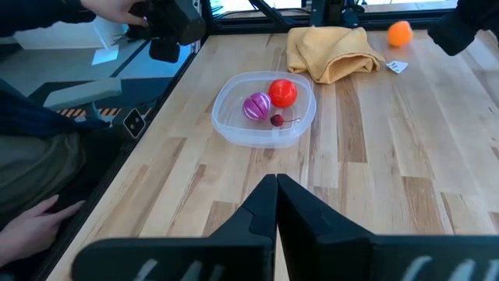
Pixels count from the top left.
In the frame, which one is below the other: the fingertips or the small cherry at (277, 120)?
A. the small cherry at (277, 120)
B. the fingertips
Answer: B
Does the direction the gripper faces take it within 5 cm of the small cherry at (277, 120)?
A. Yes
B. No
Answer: B
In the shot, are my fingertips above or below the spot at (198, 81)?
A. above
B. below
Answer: B
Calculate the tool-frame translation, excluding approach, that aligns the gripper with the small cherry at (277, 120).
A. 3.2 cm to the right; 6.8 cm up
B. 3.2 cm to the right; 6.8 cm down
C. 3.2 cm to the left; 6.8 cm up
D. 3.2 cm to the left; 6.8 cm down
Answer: B
